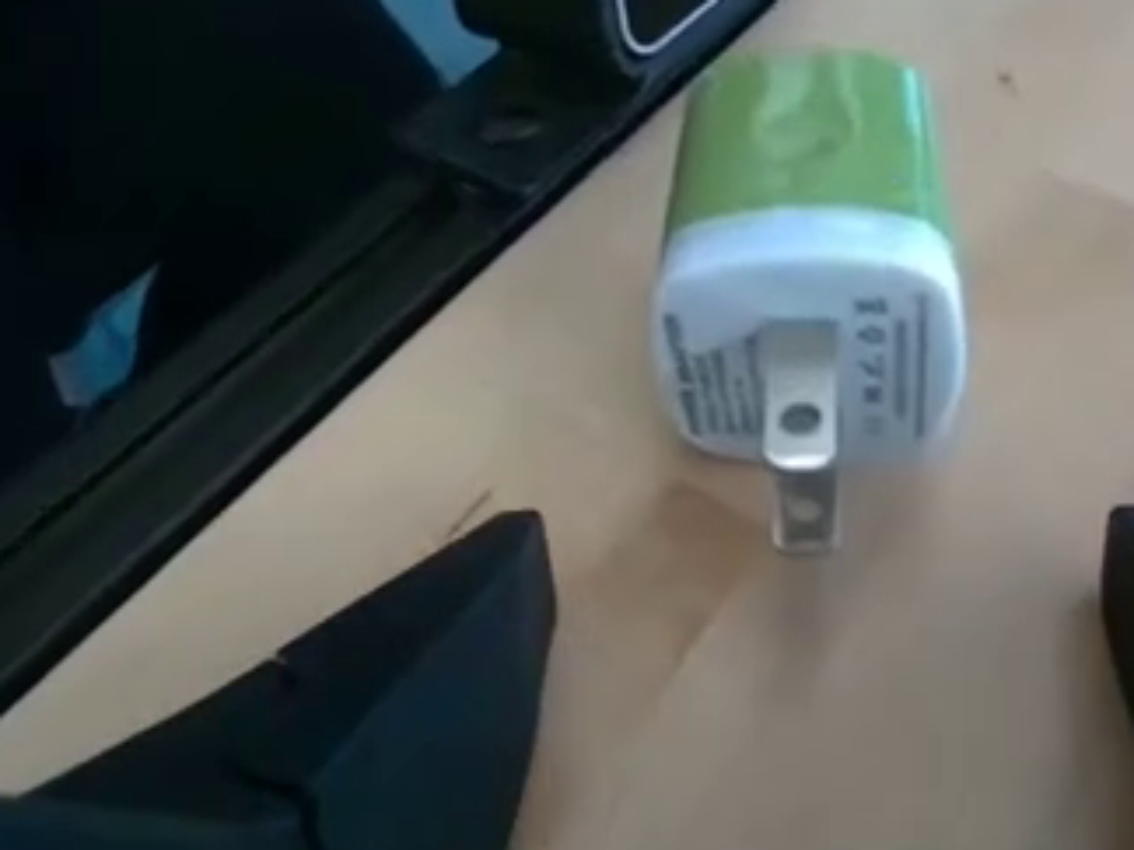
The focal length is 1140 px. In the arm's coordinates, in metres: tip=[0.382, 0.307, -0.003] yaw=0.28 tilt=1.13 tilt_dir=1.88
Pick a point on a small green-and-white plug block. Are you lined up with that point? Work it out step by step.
Small green-and-white plug block: pixel (806, 267)
Where the gripper would land if lowered vertically: (851, 550)
Gap right in the image ≈ -0.003 m
Gap up in the image ≈ 0.015 m
Image right, in the arm's axes = (cos(yaw), sin(yaw)) = (cos(0.28), sin(0.28)) = (0.961, 0.276)
Image up, in the arm's axes = (-sin(yaw), cos(yaw)) = (-0.276, 0.961)
Move = gap right · image right + gap up · image up = -0.003 · (0.961, 0.276) + 0.015 · (-0.276, 0.961) = (-0.007, 0.014) m
New position = tip + move = (0.382, 0.307) + (-0.007, 0.014) = (0.375, 0.321) m
Distance to move = √((-0.007)² + 0.014²) = 0.016 m
Lined up (within 0.02 m)? 0.016 < 0.02, so yes
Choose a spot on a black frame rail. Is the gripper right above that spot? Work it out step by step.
Black frame rail: pixel (477, 187)
Where the gripper would land if lowered vertically: (851, 550)
Gap right in the image ≈ -0.044 m
Gap up in the image ≈ 0.055 m
Image right, in the arm's axes = (cos(yaw), sin(yaw)) = (cos(0.28), sin(0.28)) = (0.961, 0.276)
Image up, in the arm's axes = (-sin(yaw), cos(yaw)) = (-0.276, 0.961)
Move = gap right · image right + gap up · image up = -0.044 · (0.961, 0.276) + 0.055 · (-0.276, 0.961) = (-0.057, 0.041) m
New position = tip + move = (0.382, 0.307) + (-0.057, 0.041) = (0.325, 0.348) m
Distance to move = √((-0.057)² + 0.041²) = 0.070 m
Lined up (within 0.02 m)? 0.070 ≥ 0.02, so no
